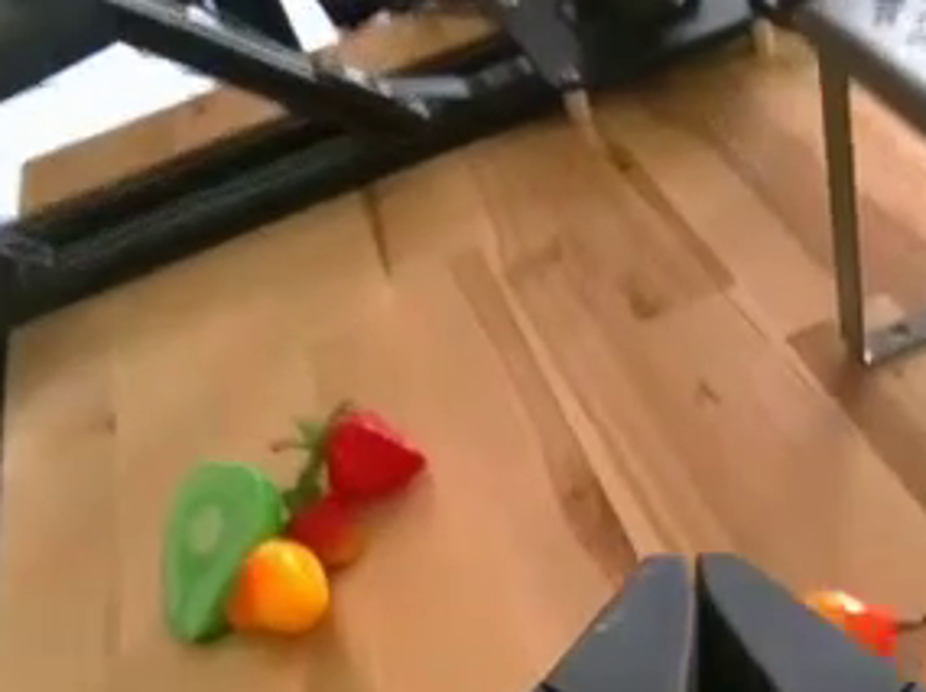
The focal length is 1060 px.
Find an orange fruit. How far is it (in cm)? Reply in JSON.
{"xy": [277, 602], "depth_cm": 34.0}
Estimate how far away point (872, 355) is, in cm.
37.8
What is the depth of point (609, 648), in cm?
8.1
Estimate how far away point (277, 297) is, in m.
0.487
